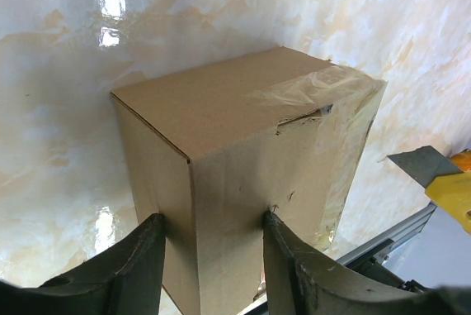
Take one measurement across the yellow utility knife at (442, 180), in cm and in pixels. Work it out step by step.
Real size ≈ 1.7 cm
Edge pixels: (428, 196), (455, 166)
Size in pixels = √((455 - 428)² + (196 - 166)²) = 40 px
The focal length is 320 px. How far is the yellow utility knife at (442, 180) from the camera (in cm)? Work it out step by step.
Depth = focal length · real size / size in pixels = 320 · 1.7 / 40 = 13.6 cm
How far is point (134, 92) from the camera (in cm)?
12.9
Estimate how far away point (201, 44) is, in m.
0.145
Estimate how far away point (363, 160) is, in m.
0.330
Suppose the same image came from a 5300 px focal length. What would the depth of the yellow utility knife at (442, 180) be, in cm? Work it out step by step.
Depth = focal length · real size / size in pixels = 5300 · 1.7 / 40 = 225.2 cm
